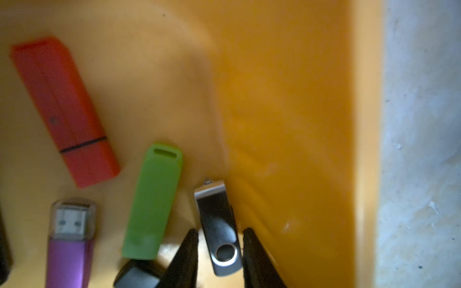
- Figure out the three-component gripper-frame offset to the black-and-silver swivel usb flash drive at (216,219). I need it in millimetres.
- The fingertips need to go 5 millimeters left, 14 millimeters up and 1 millimeter back.
